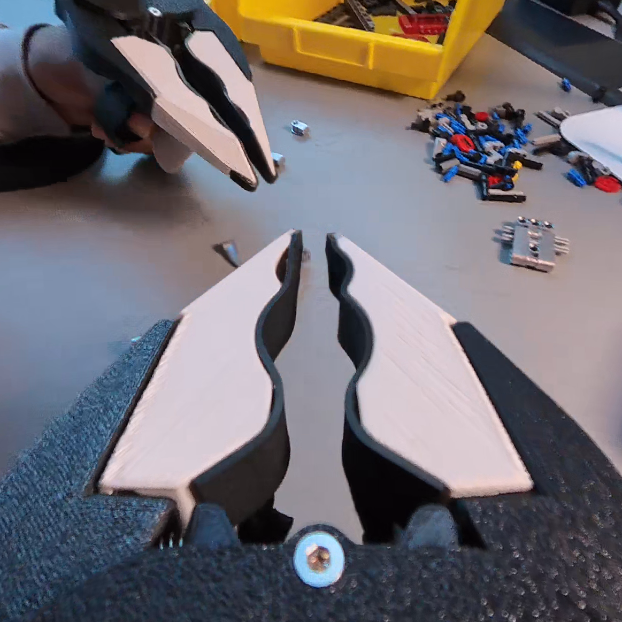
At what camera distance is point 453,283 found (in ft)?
0.829

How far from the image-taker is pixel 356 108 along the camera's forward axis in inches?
14.93

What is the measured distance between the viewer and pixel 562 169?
12.40 inches

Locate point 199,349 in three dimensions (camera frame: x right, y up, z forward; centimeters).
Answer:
(-2.3, -0.7, 9.0)

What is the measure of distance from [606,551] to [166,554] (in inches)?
2.22

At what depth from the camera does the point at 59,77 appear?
0.838 feet

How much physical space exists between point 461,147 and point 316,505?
27.7cm

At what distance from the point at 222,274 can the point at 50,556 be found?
0.213 metres

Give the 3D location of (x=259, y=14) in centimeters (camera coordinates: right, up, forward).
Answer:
(-5.0, 29.7, 41.2)

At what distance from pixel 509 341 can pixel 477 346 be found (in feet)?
0.507

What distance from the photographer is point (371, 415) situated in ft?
0.249

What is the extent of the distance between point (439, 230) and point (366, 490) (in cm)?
23.3

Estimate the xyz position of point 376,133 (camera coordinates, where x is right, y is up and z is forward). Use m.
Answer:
(0.056, 0.151, 0.352)

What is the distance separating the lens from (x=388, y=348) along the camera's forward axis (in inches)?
3.53

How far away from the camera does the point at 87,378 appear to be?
224mm

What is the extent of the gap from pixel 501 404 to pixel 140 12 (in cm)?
26.2

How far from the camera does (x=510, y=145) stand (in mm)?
331

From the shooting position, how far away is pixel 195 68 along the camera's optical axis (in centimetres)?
23.9
